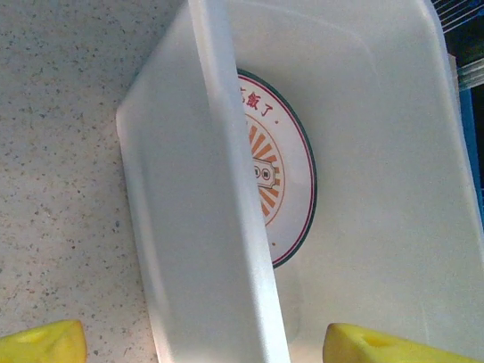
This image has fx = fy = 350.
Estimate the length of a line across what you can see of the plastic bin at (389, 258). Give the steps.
Physical span: about 26.1 cm
Edges: (136, 234), (471, 179)
Span in the image = sqrt((471 - 136)^2 + (234 - 179)^2) = 339 px
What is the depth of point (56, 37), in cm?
28.9
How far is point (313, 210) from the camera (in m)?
0.34
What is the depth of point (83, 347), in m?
0.09
